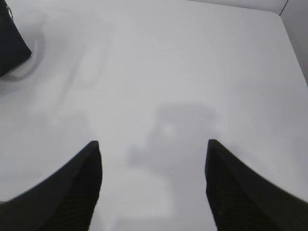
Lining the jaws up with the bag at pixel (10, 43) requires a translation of 244 millimeters to the left and 1 millimeter up.
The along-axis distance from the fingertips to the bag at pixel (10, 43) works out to 335 millimeters.
